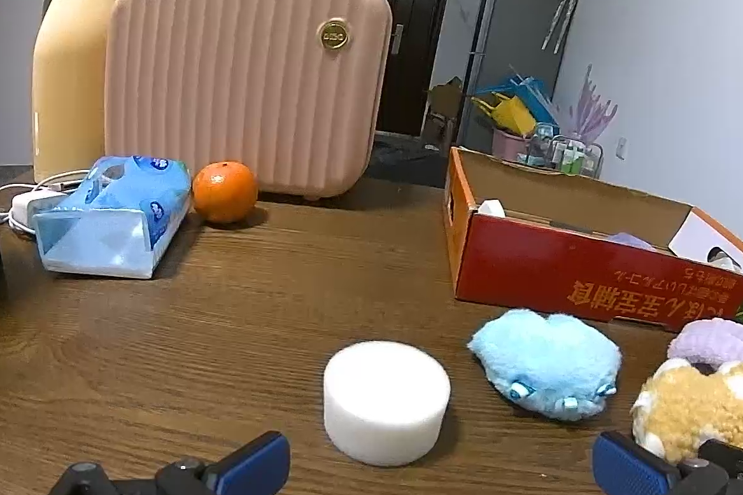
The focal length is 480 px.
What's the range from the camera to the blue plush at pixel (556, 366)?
10in.

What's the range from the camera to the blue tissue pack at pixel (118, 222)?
11in.

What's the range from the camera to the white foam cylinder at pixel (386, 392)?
8in.

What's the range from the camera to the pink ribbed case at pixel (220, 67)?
15in.

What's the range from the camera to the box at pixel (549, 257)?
13in.

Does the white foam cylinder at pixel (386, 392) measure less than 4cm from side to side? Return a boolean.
False

